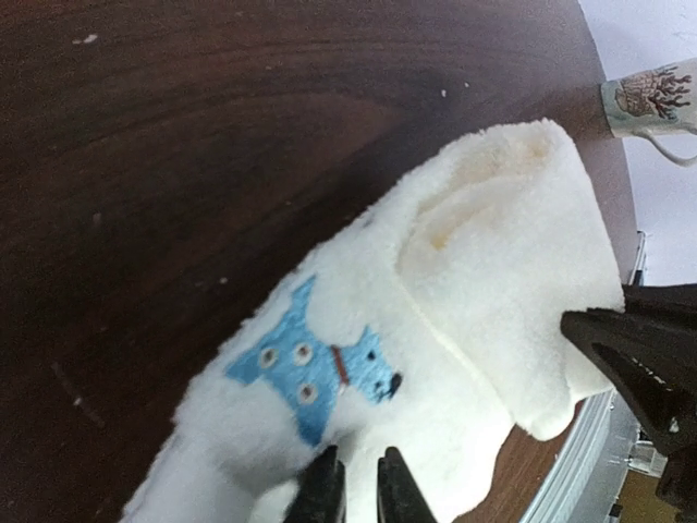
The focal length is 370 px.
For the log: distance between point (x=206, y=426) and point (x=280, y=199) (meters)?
Roughly 0.060 m in a straight line.
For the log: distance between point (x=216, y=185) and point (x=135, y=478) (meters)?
Roughly 0.076 m in a straight line.
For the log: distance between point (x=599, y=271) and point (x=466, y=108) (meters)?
Roughly 0.092 m in a straight line.
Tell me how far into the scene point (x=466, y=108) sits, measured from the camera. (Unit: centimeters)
15.0 cm, roughly.
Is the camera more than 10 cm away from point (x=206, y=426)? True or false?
false
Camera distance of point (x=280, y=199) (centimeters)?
9.5 cm.
